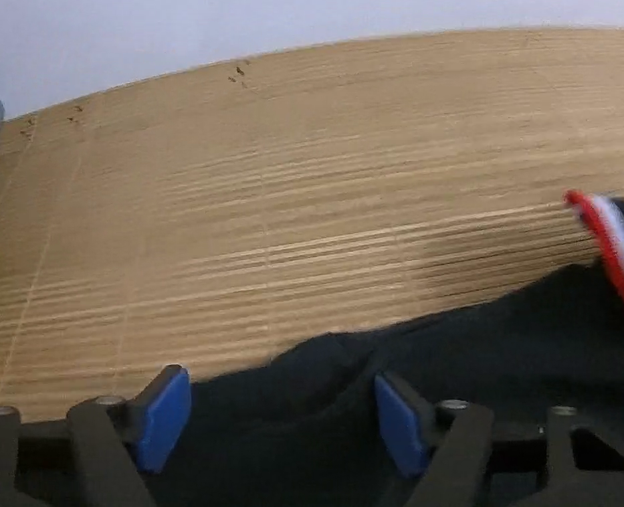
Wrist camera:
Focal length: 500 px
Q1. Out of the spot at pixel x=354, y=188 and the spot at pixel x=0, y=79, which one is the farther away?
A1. The more distant is the spot at pixel x=0, y=79.

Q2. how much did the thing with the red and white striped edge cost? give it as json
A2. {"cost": null, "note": "can't tell the price from a photo"}

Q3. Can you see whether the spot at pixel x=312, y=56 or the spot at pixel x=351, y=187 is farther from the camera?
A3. The farther one is the spot at pixel x=312, y=56.

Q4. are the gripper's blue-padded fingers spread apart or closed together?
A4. spread apart

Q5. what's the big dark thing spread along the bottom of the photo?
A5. a piece of dark fabric, maybe a garment

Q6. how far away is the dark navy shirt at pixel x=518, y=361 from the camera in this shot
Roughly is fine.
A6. The dark navy shirt at pixel x=518, y=361 sits about 0.17 metres away.

